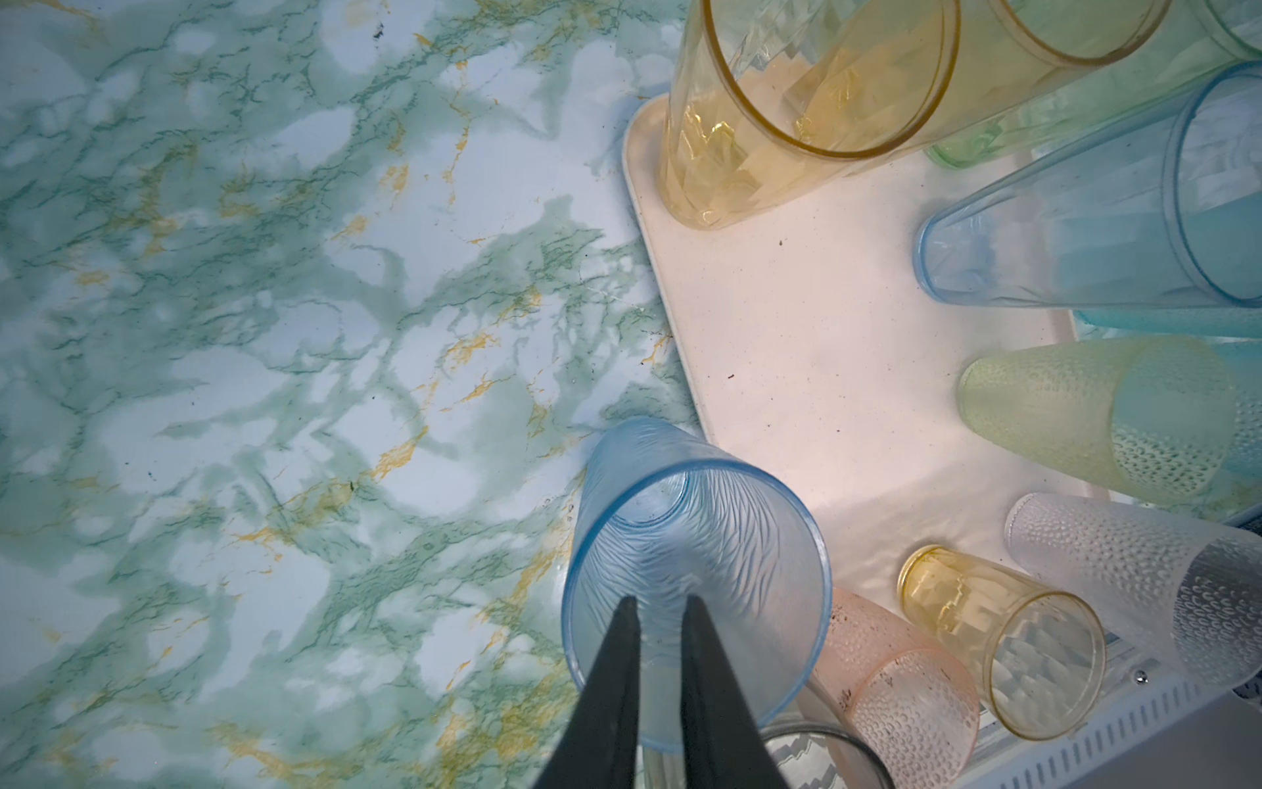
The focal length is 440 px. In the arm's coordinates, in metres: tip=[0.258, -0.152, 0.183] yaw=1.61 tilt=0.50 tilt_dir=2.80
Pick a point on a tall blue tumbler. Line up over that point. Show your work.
Tall blue tumbler: at (1128, 220)
Where the gripper would land: (594, 461)
Gap right in the picture ≈ 0.199 m
Gap up in the picture ≈ 0.103 m
Picture right, in the arm's axes = (cos(yaw), sin(yaw)) = (cos(1.61), sin(1.61)) = (-0.039, 0.999)
Picture up, in the arm's axes = (-sin(yaw), cos(yaw)) = (-0.999, -0.039)
Move = gap right × picture right + gap up × picture up = 0.199 × (-0.039, 0.999) + 0.103 × (-0.999, -0.039) = (-0.111, 0.195) m
Target = tip + move = (0.258, -0.152) + (-0.111, 0.195) = (0.147, 0.043) m
Distance to move = √((-0.111)² + 0.195²) = 0.224 m
Lined up to begin with (within 0.02 m)? 0.224 ≥ 0.02, so no
